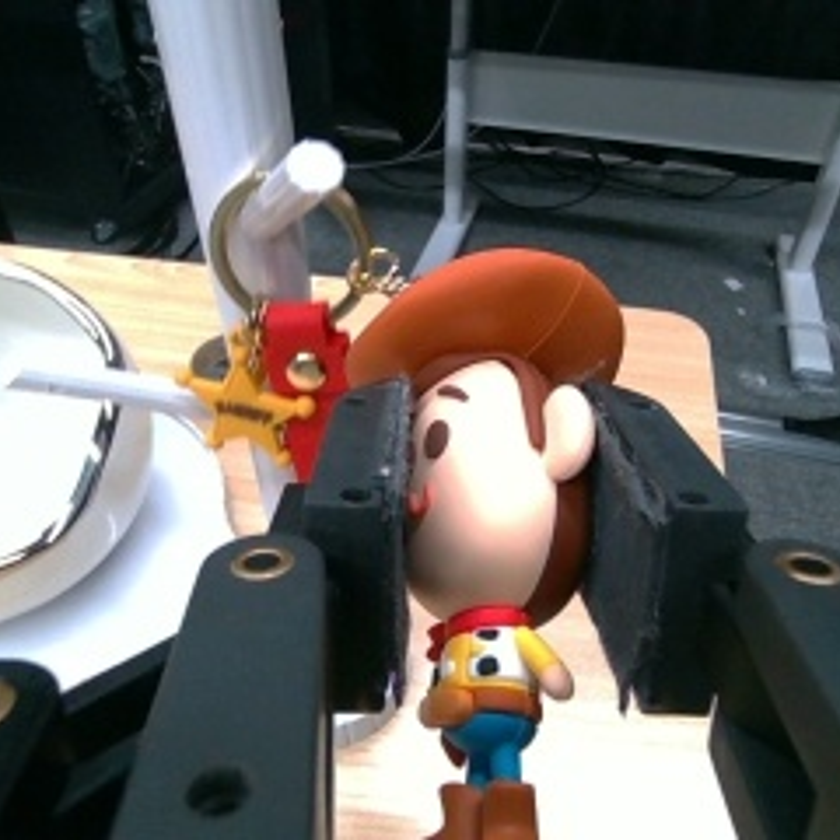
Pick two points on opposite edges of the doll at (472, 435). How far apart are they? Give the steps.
True span ~ 5.8 cm
Edge pixels: (431, 726), (499, 251)
Apparent span = sqrt((499 - 431)**2 + (726 - 251)**2) = 480 px
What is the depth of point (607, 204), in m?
1.804
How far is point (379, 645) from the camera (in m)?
0.081
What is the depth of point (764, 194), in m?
1.832
